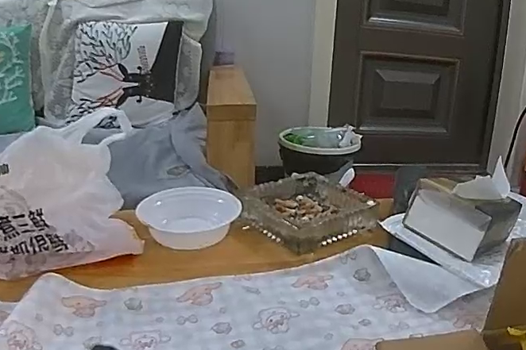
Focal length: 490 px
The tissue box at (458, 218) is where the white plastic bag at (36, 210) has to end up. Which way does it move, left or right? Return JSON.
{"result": "right"}
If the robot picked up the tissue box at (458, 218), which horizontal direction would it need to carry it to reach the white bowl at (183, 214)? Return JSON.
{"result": "left"}
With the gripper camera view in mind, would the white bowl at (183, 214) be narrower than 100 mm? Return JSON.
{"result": false}
